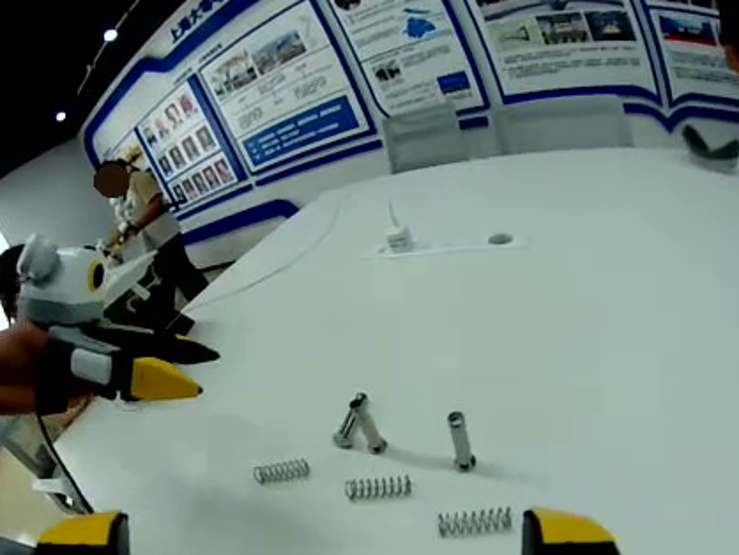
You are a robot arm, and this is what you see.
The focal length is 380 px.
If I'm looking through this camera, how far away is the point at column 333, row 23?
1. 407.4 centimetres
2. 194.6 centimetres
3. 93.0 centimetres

2.

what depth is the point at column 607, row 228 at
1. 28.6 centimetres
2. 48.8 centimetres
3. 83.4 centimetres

2.

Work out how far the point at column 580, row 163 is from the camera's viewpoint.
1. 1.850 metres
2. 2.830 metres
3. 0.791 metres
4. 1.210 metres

3.

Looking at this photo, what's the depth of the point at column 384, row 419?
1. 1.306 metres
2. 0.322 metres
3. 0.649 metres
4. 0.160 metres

2.

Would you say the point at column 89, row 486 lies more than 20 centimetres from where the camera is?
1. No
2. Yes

2.

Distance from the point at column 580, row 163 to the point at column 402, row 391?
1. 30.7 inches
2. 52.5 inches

1.

